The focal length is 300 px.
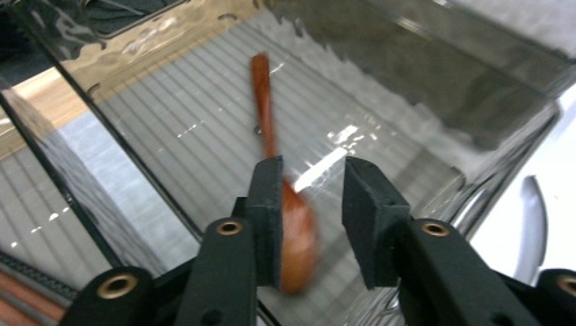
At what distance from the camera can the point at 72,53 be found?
208 mm

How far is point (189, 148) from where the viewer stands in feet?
0.677

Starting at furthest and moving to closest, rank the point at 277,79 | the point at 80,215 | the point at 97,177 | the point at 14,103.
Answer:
the point at 277,79 → the point at 97,177 → the point at 14,103 → the point at 80,215

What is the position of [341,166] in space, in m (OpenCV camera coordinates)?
(0.036, 0.002, 0.201)

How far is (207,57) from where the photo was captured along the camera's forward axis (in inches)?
9.89

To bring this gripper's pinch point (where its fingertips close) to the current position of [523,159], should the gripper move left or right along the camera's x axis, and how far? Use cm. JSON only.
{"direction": "right", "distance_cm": 8.4}

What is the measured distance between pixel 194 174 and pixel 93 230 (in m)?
0.097

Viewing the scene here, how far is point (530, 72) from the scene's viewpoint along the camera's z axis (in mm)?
157

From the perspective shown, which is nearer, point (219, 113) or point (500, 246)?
point (500, 246)

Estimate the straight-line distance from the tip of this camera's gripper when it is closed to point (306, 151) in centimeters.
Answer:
9.4

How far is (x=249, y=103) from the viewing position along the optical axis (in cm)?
22.7

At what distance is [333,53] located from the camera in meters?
0.217

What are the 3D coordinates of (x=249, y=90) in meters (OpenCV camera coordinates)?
(-0.031, -0.058, 0.234)

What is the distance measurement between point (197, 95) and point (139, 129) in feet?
0.164

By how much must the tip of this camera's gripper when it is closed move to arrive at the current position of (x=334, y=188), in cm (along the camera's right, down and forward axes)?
(2.1, 0.9, 7.9)

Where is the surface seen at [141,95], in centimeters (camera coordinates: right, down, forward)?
(-11.4, -5.3, 23.0)

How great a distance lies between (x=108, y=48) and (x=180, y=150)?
0.101 metres

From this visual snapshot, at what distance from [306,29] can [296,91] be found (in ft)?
0.153

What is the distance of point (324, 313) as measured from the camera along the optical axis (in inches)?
6.21

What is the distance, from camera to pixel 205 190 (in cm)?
19.1

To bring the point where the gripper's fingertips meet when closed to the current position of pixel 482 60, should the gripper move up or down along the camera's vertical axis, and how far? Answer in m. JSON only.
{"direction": "up", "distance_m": 0.058}

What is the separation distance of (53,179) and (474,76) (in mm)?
197

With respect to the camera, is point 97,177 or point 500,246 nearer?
point 500,246

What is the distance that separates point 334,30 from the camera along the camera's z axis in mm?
202

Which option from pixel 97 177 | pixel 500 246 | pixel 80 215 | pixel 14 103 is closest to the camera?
pixel 80 215

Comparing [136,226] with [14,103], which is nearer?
[14,103]

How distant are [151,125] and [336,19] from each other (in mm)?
150
